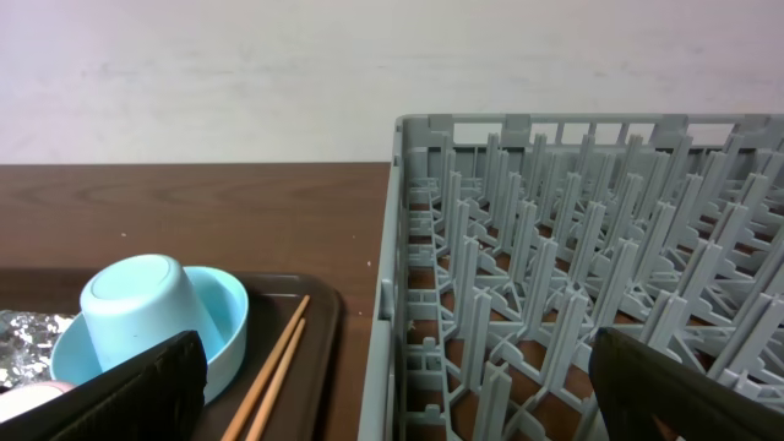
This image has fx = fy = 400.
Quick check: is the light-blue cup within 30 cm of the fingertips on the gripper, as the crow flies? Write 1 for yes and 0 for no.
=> 1
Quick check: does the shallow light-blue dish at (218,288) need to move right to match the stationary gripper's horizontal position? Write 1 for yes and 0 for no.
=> 1
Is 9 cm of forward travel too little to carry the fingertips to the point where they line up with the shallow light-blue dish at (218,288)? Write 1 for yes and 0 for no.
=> 1
